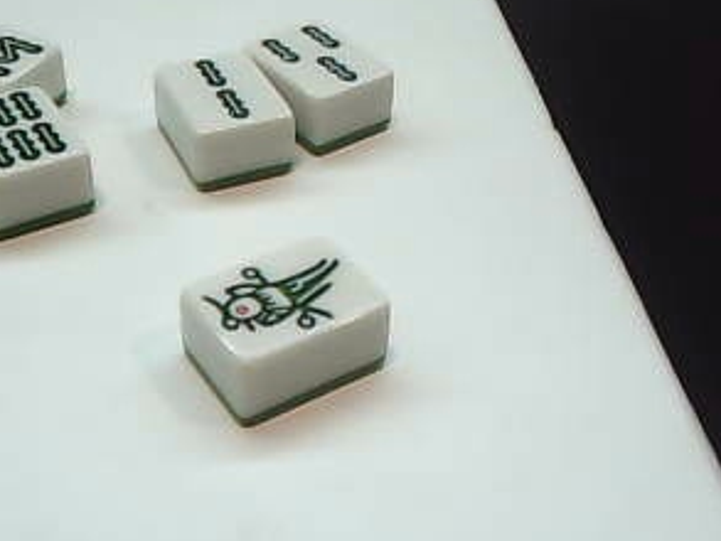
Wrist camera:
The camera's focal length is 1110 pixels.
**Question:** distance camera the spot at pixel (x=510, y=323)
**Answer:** 11.9in

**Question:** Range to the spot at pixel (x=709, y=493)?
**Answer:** 10.4in

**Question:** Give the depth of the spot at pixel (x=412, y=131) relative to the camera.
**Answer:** 14.6in

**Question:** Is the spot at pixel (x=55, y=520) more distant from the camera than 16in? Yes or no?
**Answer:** no

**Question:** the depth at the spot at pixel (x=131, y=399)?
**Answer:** 10.7in

